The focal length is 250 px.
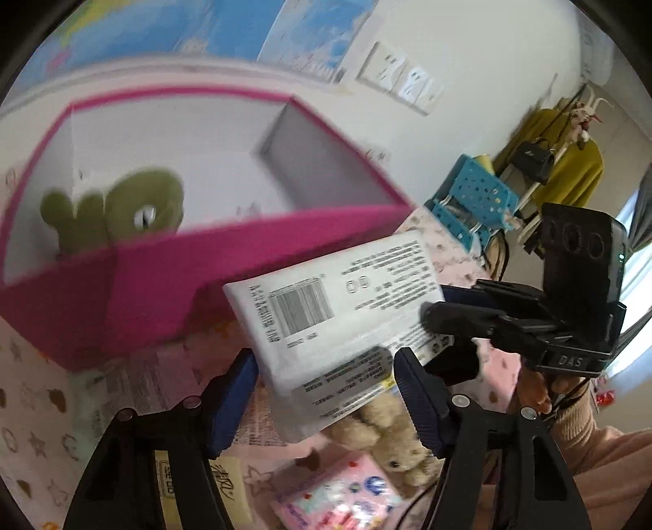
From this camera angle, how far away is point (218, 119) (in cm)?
24.0

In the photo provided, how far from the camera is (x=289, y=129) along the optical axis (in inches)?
11.21

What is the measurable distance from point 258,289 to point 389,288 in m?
0.066

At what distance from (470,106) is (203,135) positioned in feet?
2.240

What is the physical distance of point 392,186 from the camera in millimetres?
208

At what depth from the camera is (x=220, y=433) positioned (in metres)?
0.065

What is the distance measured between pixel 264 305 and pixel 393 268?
0.229 ft

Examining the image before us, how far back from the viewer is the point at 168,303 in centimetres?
11.6

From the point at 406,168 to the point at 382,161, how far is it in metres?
0.162

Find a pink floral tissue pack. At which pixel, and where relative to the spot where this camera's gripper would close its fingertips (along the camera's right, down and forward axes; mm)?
(338,493), offset (7, 90, -17)

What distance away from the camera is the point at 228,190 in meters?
0.261

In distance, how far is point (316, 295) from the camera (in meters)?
0.113

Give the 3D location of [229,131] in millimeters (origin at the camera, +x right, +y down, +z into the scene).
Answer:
(-128, -203, 265)

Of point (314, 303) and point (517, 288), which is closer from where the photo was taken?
point (314, 303)

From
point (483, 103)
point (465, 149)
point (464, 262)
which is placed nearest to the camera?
point (464, 262)

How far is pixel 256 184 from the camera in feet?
0.943

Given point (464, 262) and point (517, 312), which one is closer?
point (517, 312)

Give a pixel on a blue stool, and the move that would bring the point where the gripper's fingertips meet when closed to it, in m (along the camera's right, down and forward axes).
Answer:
(472, 200), offset (0.503, -0.332, 0.595)

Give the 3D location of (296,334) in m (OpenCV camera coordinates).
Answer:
(-0.013, 0.021, 0.107)
